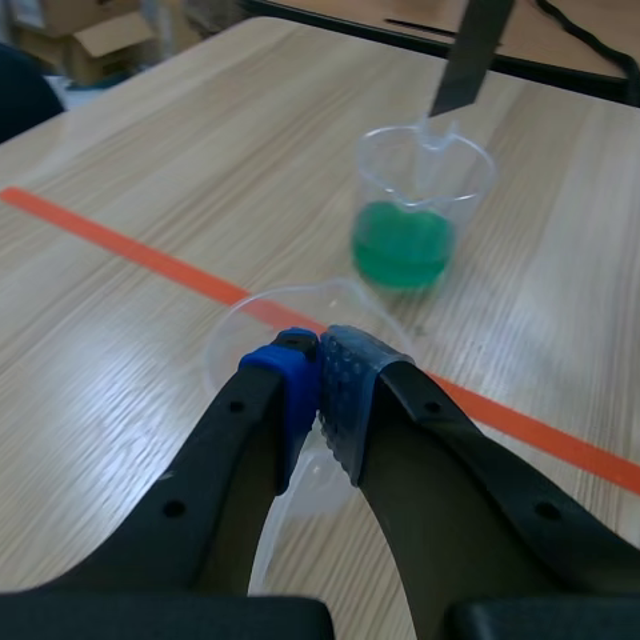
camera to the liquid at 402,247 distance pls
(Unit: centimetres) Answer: 36 cm
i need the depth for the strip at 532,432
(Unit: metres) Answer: 0.32 m
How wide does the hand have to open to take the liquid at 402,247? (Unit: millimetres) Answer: 70 mm
